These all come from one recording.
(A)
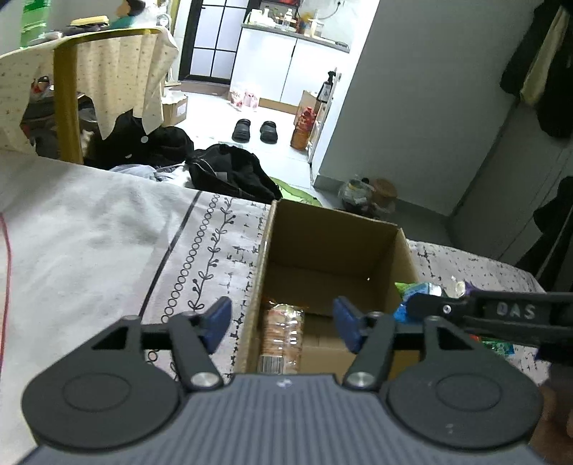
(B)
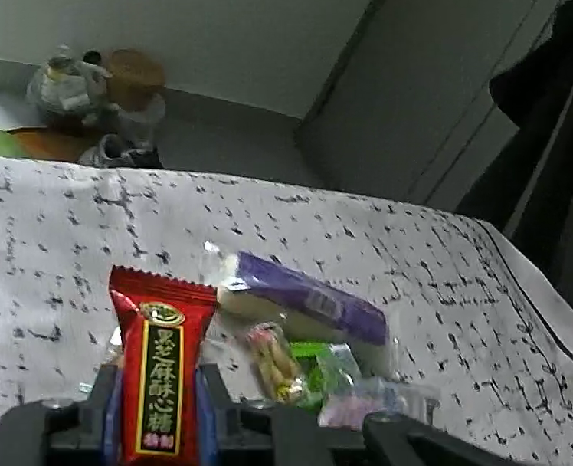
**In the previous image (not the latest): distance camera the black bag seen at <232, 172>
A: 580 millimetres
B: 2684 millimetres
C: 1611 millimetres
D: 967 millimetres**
D

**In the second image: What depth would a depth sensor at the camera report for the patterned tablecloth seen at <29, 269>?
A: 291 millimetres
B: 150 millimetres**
A

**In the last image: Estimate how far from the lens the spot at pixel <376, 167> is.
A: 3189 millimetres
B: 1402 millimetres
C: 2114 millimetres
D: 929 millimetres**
B

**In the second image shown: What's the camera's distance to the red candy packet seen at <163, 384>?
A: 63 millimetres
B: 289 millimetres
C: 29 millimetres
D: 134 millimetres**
D

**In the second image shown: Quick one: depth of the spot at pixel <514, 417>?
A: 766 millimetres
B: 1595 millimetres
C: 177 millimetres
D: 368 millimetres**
D

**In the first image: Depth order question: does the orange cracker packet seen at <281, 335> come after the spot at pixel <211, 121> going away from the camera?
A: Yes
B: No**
B

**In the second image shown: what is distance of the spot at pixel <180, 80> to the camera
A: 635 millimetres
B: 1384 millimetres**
B

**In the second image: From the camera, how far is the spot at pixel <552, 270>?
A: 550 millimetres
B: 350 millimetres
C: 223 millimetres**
A

